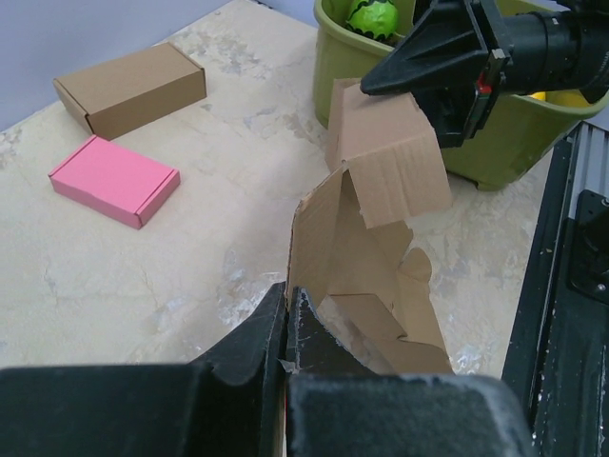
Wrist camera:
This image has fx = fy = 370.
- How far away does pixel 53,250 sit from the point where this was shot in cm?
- 41.3 cm
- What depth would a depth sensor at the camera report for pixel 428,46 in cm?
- 25.2 cm
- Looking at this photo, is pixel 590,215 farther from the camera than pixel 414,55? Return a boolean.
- true
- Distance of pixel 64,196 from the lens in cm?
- 45.4 cm
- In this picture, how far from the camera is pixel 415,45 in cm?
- 25.8 cm
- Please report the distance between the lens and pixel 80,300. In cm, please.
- 38.7 cm
